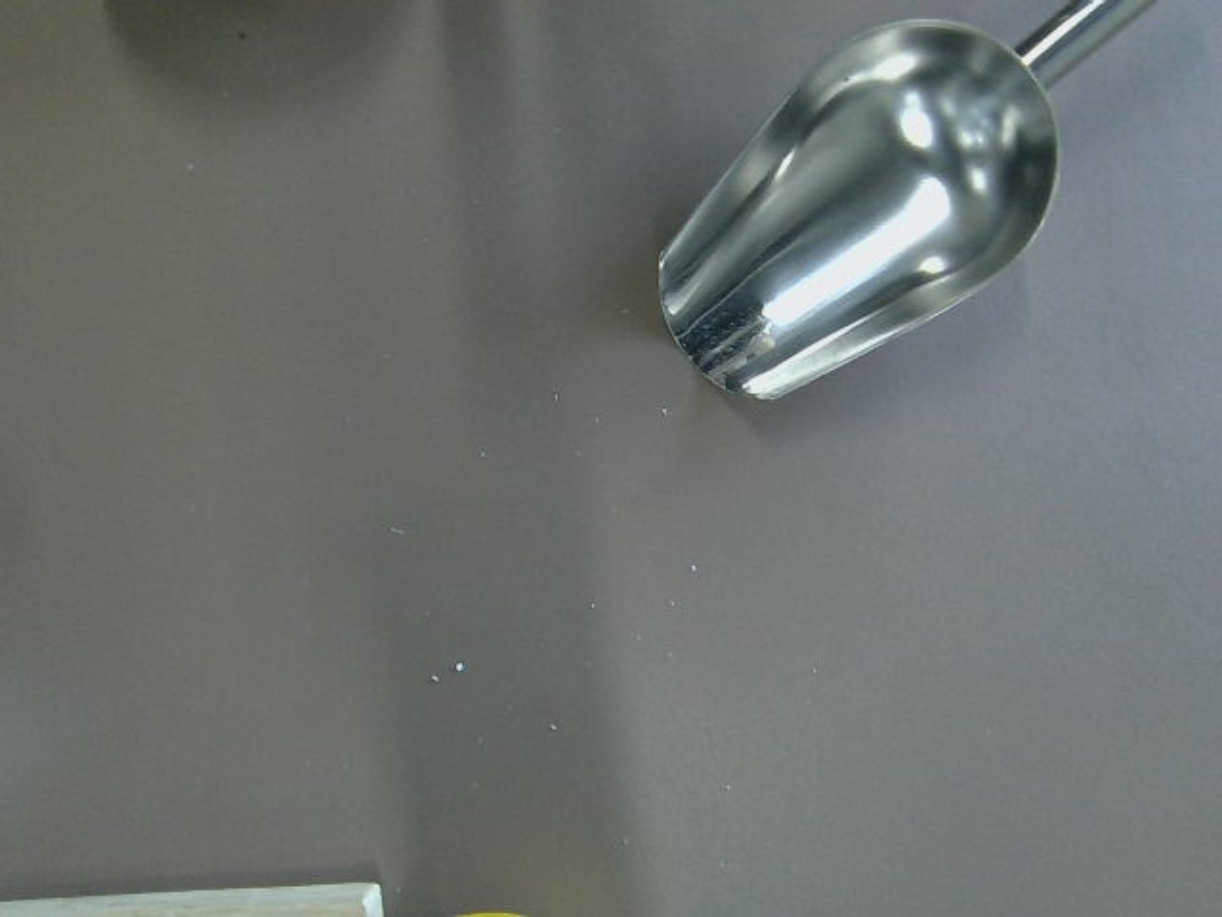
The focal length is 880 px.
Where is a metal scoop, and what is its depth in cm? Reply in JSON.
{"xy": [858, 211], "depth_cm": 31.6}
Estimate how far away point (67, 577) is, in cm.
36.9
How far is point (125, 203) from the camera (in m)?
0.369
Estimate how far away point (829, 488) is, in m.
0.344
